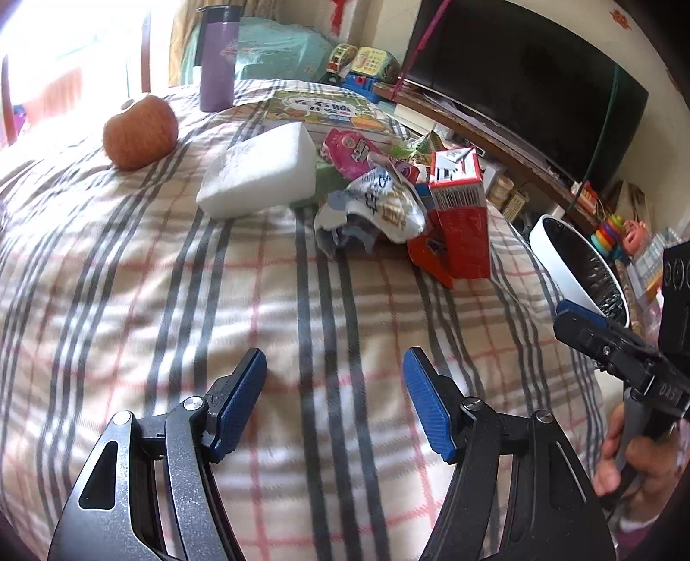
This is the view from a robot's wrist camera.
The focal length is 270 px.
Q: Need depth of the apple at 140,131 from the camera. Roughly is fine. Spell it out.
A: Nineteen centimetres
Q: Can you tell how far the picture book at 324,108 is from the camera? Roughly is fine. Spell it out.
A: Thirty-three centimetres
Q: Taking depth into account, what's the distance between the apple at 140,131 and the picture book at 324,108? Roughly is fine. Spell it out.
A: Twenty-five centimetres
Q: Which is nearer to us in this shot, the crumpled white wrapper at 375,212 or the pink packet at 349,151?
A: The crumpled white wrapper
Q: is the white foam block at 263,171 further away than 20 centimetres from cam
Return a boolean.
A: False
Q: Check whether the distance from the camera to the red carton at 459,225 is below 20 centimetres. Return a boolean.
A: True
